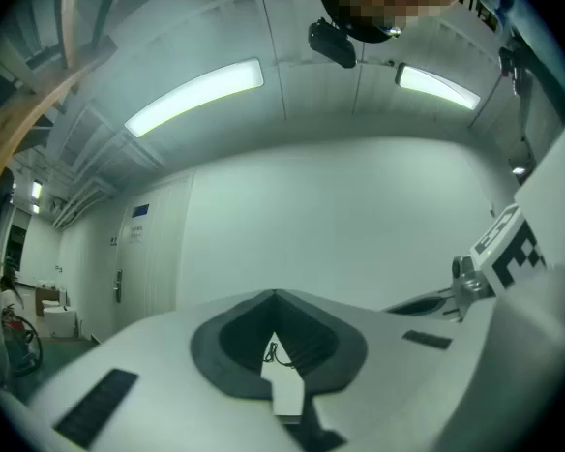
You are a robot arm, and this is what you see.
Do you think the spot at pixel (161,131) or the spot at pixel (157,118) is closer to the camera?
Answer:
The closer one is the spot at pixel (157,118).
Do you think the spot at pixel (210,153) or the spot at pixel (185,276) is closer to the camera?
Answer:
The closer one is the spot at pixel (185,276).
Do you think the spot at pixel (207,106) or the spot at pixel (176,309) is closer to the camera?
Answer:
The closer one is the spot at pixel (176,309).
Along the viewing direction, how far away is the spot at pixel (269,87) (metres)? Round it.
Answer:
0.88m or so.
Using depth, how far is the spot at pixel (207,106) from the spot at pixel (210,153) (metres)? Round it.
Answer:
About 0.42m, straight-line.
